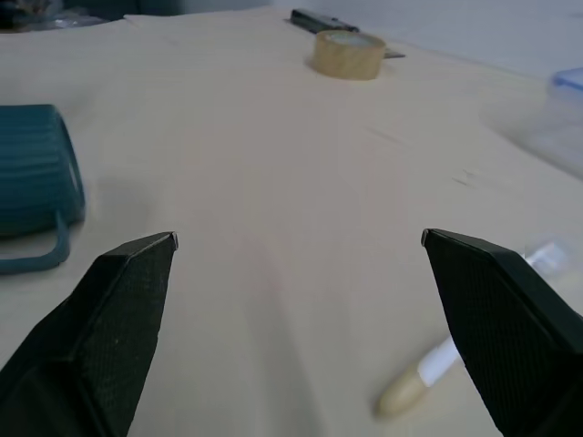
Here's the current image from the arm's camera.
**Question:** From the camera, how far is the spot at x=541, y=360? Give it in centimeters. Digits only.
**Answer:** 5.9

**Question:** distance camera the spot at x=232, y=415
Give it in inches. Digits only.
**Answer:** 5.8

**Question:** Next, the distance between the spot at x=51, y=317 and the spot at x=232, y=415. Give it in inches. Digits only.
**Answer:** 4.4

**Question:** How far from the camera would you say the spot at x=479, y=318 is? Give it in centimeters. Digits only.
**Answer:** 7.5

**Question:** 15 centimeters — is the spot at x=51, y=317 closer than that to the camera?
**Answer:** yep

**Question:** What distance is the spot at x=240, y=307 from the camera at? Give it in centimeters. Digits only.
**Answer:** 19.2

